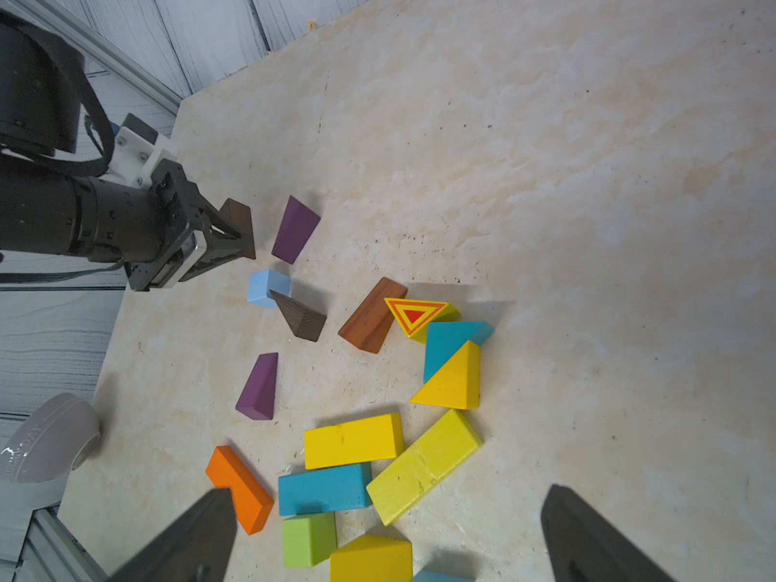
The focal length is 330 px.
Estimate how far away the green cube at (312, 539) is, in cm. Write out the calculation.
Real span ≈ 4.0 cm
Opposite edges: (282, 542), (336, 538)
Apparent span = √((336 − 282)² + (542 − 538)²) = 54 px
Depth = focal length × real span ÷ apparent span = 330 × 4.0 ÷ 54 = 24.4 cm
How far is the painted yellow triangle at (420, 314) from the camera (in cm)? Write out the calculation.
Real span ≈ 2.9 cm
Opposite edges: (419, 341), (422, 300)
Apparent span = √((422 − 419)² + (341 − 300)²) = 41 px
Depth = focal length × real span ÷ apparent span = 330 × 2.9 ÷ 41 = 23.3 cm
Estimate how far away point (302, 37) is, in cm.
45.6
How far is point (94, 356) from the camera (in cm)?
58.5
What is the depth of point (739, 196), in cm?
18.1
